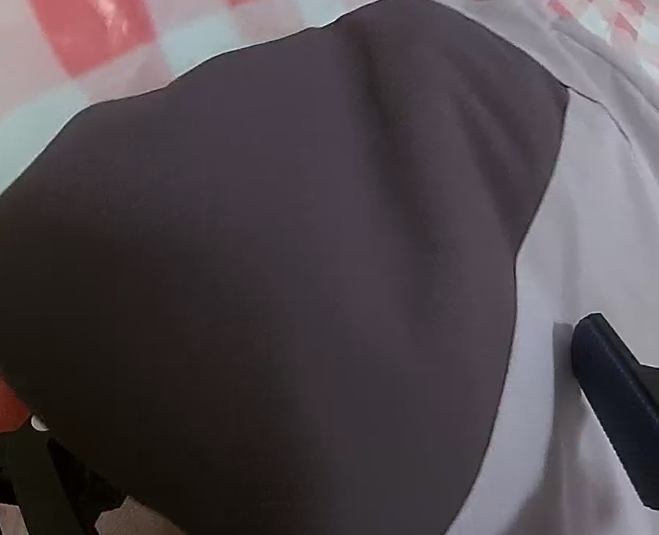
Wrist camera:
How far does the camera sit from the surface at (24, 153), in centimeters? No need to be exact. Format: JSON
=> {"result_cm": 13}
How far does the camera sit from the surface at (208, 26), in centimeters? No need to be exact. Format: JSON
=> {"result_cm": 20}
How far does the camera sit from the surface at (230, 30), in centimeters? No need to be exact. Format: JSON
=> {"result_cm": 21}
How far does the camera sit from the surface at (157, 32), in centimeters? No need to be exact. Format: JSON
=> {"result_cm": 18}
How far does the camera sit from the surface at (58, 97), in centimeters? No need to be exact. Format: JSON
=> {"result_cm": 14}
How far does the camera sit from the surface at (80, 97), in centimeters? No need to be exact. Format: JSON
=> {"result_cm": 15}
